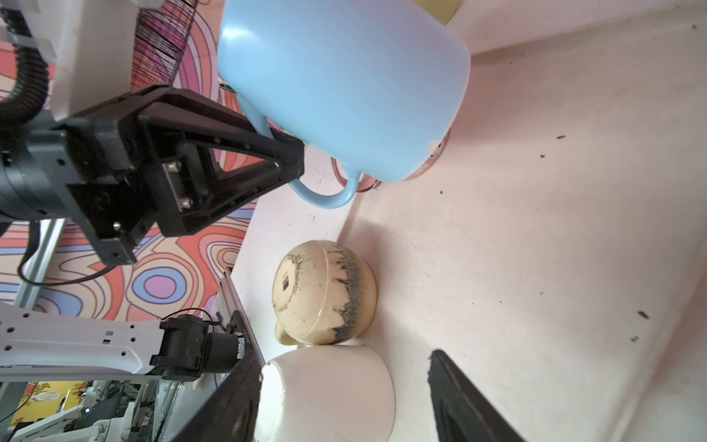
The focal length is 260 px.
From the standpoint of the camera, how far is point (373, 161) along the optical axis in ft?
0.447

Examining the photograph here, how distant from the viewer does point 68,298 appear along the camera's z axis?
0.564 meters

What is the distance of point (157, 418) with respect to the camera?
81.8cm

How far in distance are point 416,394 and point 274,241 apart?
393mm

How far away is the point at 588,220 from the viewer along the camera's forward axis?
16.9 cm

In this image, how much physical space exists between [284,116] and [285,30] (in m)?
0.034

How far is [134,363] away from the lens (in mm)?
363

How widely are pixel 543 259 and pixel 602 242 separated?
0.030m

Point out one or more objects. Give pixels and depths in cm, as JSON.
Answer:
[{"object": "blue mug", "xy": [345, 76], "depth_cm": 11.0}]

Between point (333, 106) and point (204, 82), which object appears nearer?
point (333, 106)

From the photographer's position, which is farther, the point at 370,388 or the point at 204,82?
the point at 204,82

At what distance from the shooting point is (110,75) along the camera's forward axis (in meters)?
0.119

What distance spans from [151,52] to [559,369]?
2.599 feet

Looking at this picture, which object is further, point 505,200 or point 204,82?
point 204,82

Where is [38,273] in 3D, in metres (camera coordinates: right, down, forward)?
(-0.664, 0.104, 0.511)

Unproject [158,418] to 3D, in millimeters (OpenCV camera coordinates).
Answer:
(-625, 591, 808)

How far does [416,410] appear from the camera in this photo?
0.217m

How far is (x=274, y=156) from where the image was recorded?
14.5cm
